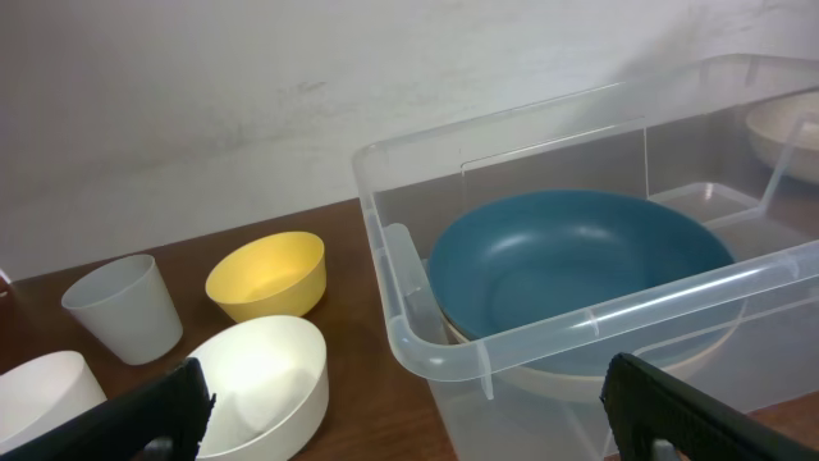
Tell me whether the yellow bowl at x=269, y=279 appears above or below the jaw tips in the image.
above
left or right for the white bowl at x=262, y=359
left
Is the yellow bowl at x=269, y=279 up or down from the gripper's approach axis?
down
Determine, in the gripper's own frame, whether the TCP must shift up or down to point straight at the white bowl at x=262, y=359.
down
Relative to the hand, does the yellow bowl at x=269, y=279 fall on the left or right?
left
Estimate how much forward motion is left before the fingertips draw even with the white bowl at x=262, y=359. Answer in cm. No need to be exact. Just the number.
19
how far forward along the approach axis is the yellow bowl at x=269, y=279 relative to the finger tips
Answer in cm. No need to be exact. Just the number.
31
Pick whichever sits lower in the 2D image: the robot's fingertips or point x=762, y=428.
point x=762, y=428
